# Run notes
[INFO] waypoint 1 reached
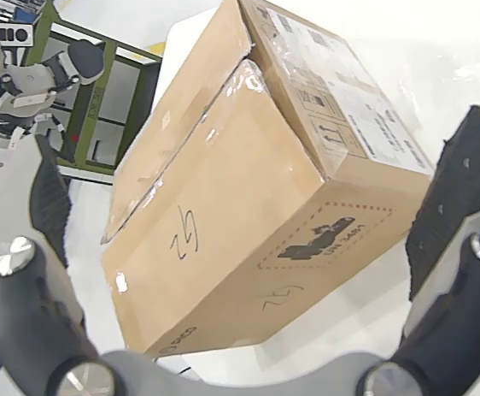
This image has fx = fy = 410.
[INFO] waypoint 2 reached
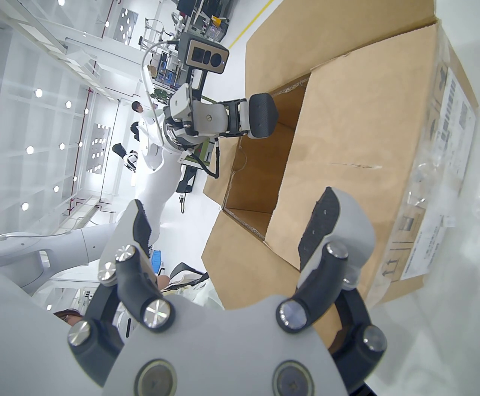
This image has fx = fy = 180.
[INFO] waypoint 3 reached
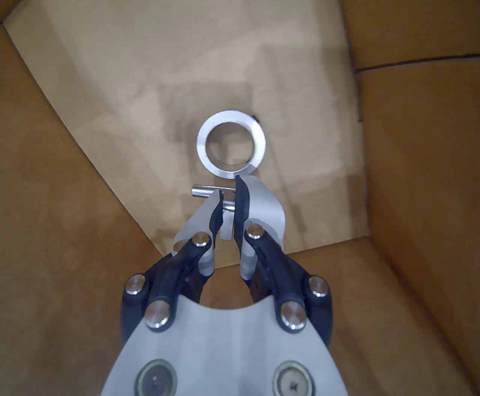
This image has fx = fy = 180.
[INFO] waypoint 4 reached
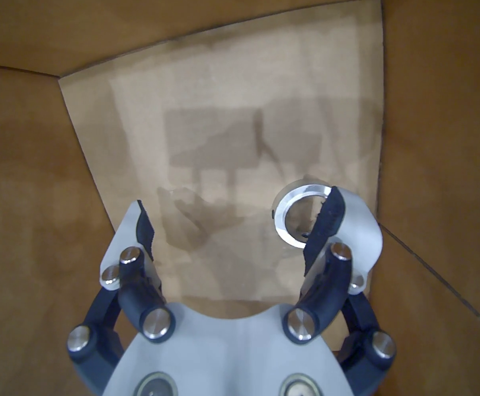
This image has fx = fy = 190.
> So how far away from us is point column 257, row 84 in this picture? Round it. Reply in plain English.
The depth of point column 257, row 84 is 0.1 m.
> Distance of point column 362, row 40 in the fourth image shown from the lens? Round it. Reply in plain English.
The scene depth at point column 362, row 40 in the fourth image shown is 0.1 m.
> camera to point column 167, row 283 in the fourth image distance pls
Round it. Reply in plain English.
From the lens, point column 167, row 283 in the fourth image is about 0.2 m away.
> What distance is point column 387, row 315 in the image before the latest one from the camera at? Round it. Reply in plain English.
The range from the camera to point column 387, row 315 in the image before the latest one is 0.1 m.
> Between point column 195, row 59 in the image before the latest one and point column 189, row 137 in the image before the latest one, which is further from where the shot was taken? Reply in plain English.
Between point column 195, row 59 in the image before the latest one and point column 189, row 137 in the image before the latest one, the one that lies farther from the camera is point column 189, row 137 in the image before the latest one.
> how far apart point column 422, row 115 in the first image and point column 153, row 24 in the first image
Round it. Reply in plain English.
A string stretched from point column 422, row 115 in the first image to point column 153, row 24 in the first image would measure 2.7 m.
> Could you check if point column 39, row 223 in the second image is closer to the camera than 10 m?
Yes
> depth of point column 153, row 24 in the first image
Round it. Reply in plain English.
Point column 153, row 24 in the first image is at a depth of 2.7 m.
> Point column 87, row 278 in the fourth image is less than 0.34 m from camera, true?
Yes
